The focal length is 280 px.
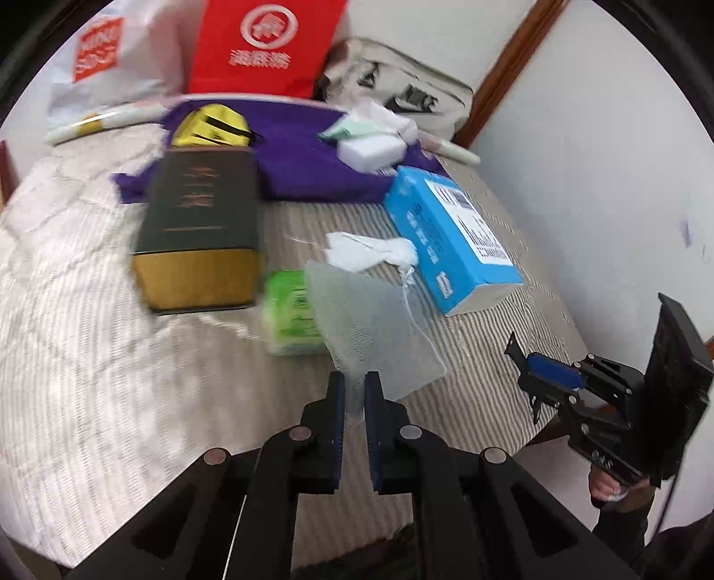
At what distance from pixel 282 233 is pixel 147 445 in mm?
197

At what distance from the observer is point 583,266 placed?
47.2 centimetres

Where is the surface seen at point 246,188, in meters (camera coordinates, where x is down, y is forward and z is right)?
(-0.079, 0.155, -0.069)

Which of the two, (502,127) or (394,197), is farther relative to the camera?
(502,127)

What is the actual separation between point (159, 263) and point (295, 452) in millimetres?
119

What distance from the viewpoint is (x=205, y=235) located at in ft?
0.411

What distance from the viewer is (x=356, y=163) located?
309mm

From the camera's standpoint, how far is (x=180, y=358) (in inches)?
5.78

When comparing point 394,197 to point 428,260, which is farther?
point 394,197

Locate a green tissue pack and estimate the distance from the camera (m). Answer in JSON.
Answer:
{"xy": [292, 312], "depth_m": 0.167}

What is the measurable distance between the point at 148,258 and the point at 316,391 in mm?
129

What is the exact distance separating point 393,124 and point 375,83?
17.5 centimetres

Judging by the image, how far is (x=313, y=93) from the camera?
1.304 feet

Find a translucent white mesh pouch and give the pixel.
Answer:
(375,326)

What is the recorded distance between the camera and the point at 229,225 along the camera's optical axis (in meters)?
0.134

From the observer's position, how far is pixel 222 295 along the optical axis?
161 millimetres

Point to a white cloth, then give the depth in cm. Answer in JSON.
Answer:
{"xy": [371, 252], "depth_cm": 24.5}

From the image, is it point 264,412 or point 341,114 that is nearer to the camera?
point 264,412

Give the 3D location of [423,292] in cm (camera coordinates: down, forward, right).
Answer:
(-1.6, 25.4, 6.7)

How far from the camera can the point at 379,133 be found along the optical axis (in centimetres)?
31.8
